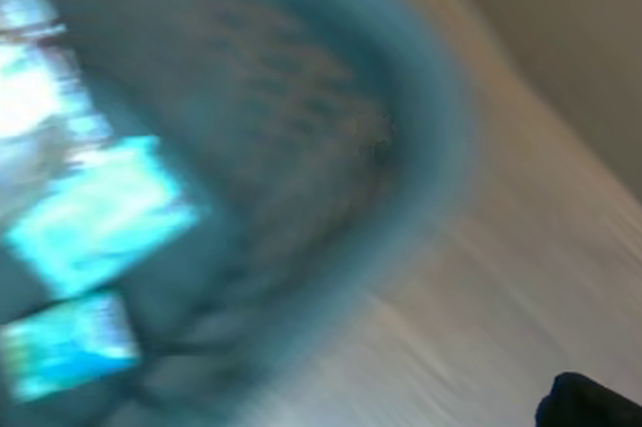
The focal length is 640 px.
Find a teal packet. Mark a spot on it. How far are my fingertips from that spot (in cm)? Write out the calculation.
Where the fingertips would meet: pixel (223, 403), depth ≈ 9.5 cm
Teal packet: pixel (62, 349), depth ≈ 41.3 cm
Forward = object depth - fingertip depth = 41.3 - 9.5 = 31.8 cm
Right of the fingertips ≈ -10.7 cm
Down from the fingertips ≈ 7.8 cm
Distance = √(forward² + right² + down²) = √(31.8² + (-10.7)² + 7.8²) = 34.4 cm
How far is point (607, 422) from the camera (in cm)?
8.0
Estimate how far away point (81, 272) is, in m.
0.436
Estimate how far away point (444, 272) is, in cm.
53.9
